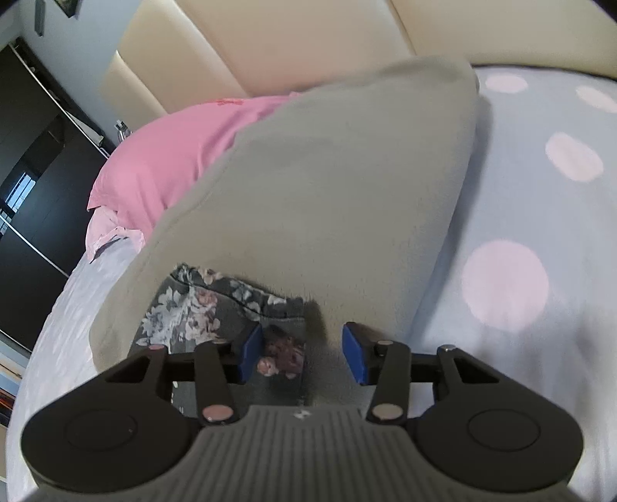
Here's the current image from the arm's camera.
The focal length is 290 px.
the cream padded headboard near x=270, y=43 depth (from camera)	19.6 in
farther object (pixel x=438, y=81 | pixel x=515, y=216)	pixel x=438, y=81
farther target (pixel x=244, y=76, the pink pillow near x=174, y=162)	pixel x=244, y=76
